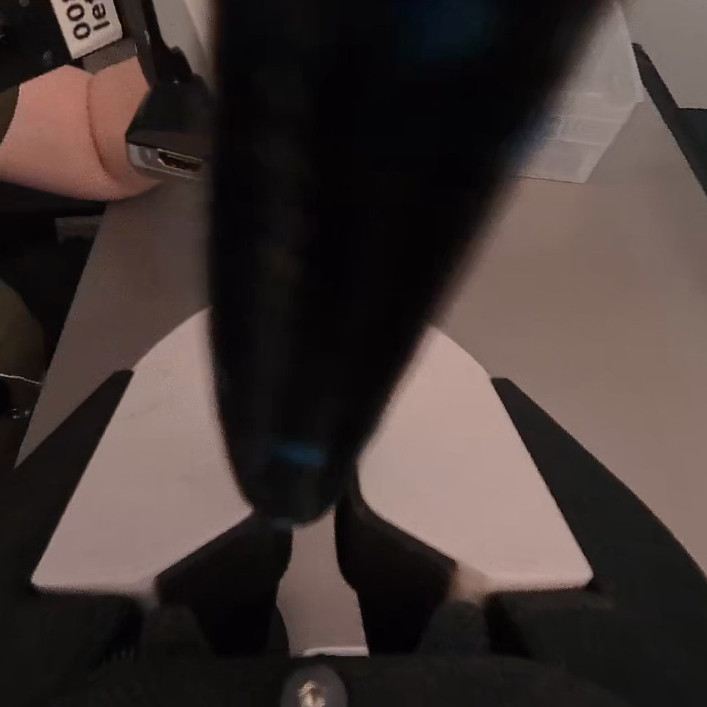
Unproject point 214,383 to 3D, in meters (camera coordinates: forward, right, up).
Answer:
(0.057, -0.014, -0.003)

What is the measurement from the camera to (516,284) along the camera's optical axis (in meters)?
0.483

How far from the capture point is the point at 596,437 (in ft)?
1.358

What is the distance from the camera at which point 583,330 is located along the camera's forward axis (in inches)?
18.19

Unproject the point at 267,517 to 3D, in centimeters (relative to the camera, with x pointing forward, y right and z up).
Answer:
(7.2, -1.1, -2.0)

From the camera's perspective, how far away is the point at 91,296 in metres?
0.449

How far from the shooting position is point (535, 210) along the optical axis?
1.743 feet

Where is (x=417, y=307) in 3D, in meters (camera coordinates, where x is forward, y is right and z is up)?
(0.042, 0.005, 0.004)

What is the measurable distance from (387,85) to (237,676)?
0.052m

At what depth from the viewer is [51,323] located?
1.899 ft

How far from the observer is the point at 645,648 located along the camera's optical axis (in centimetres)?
6.2

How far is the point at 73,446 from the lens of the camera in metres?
0.081

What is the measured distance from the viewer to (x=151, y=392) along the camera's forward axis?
9.1cm
